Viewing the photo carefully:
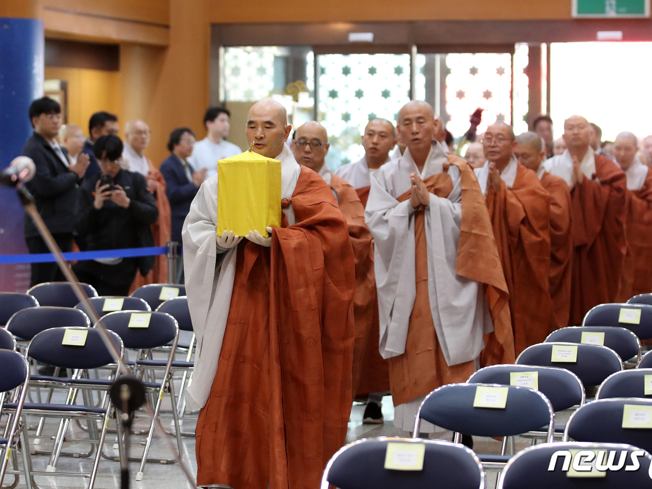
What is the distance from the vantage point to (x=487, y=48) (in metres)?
19.8

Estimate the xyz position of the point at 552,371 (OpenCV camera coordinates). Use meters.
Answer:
(0.86, 0.48, 6.17)

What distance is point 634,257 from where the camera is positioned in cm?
1479

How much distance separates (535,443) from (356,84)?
1310 centimetres

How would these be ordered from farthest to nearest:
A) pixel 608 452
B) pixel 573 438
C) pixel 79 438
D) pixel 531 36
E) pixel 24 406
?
pixel 531 36 → pixel 79 438 → pixel 24 406 → pixel 573 438 → pixel 608 452

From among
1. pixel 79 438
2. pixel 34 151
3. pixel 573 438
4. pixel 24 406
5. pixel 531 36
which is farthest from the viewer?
pixel 531 36

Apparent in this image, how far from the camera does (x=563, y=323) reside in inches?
453

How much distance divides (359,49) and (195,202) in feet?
44.3

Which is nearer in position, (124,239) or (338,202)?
(338,202)

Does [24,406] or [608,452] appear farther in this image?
[24,406]

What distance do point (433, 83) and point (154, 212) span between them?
28.6 feet

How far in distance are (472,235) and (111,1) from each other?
11.0 m

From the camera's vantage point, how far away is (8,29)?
1543cm

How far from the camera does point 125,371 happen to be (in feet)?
12.0

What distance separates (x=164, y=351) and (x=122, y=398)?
684 centimetres

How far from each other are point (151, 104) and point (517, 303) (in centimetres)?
1006

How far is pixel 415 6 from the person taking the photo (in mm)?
19470

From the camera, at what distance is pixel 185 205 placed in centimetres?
1445

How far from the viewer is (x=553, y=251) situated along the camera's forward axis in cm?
1159

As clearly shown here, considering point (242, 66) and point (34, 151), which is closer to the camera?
point (34, 151)

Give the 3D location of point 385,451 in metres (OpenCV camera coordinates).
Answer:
(0.17, 0.58, 4.52)

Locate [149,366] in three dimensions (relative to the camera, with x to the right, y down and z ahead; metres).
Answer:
(-0.95, 0.66, 8.79)

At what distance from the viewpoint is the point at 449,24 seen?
19.5 metres
